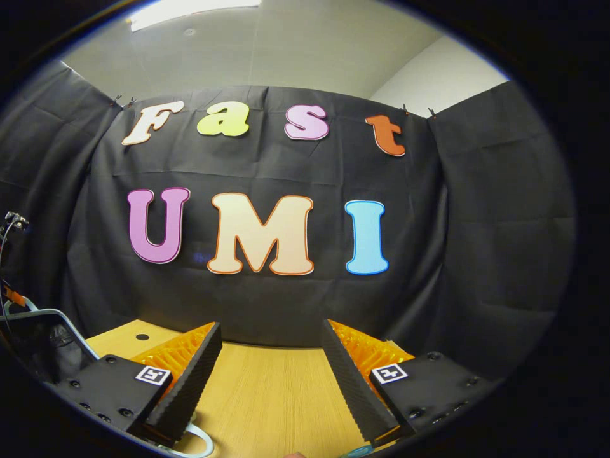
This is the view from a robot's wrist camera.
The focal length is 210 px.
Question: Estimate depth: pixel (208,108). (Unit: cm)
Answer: about 73.2 cm

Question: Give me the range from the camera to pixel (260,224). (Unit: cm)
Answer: about 68.3 cm

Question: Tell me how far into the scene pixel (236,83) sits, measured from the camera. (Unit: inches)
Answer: about 69.8 in

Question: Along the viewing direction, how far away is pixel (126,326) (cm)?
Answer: about 48.4 cm

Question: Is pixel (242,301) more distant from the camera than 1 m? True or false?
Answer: false

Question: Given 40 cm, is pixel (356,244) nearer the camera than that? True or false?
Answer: false

